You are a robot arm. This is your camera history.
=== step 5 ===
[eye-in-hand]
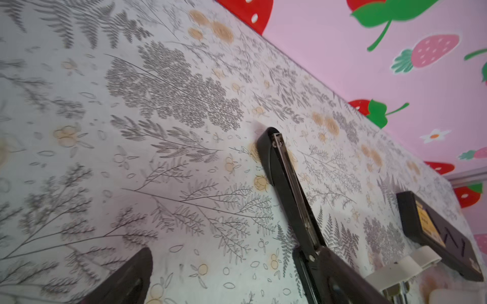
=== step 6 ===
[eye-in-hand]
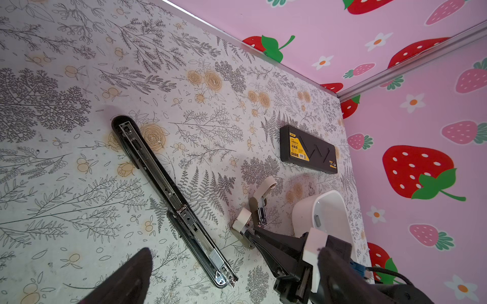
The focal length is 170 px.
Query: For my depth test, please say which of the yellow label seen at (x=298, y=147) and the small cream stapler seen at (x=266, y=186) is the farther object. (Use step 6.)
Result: the yellow label
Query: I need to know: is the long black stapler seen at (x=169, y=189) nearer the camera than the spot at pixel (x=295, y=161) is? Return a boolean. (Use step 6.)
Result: true
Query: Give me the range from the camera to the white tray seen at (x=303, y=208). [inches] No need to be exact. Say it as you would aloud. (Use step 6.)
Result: fifteen inches
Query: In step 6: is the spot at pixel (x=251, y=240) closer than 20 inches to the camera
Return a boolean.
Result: true
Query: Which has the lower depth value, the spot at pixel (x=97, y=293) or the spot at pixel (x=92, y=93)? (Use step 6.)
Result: the spot at pixel (x=97, y=293)
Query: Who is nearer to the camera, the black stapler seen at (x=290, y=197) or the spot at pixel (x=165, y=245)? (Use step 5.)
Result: the spot at pixel (x=165, y=245)
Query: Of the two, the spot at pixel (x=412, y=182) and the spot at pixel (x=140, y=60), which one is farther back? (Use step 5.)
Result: the spot at pixel (x=412, y=182)
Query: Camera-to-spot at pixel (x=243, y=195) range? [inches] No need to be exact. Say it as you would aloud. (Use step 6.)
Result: fourteen inches
